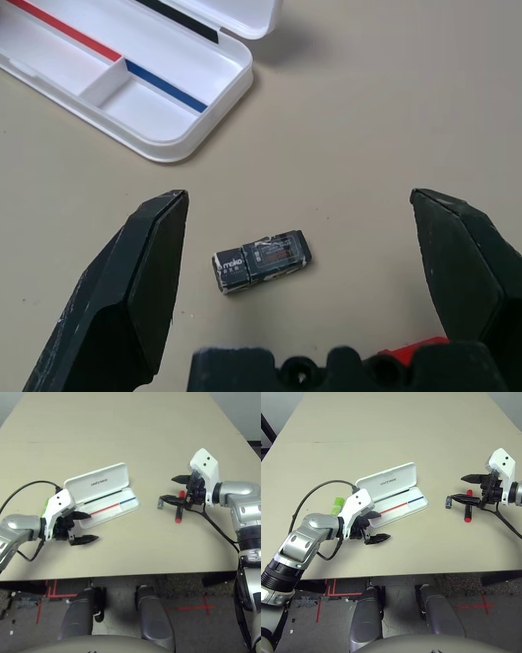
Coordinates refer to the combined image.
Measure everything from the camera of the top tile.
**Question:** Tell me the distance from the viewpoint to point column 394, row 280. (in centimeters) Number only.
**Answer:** 19

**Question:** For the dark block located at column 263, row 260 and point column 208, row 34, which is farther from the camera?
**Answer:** point column 208, row 34

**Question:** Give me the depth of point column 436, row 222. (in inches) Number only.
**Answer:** 4

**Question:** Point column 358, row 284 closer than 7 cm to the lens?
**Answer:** no

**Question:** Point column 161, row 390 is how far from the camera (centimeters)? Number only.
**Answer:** 16

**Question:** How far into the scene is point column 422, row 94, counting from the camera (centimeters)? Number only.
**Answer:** 24

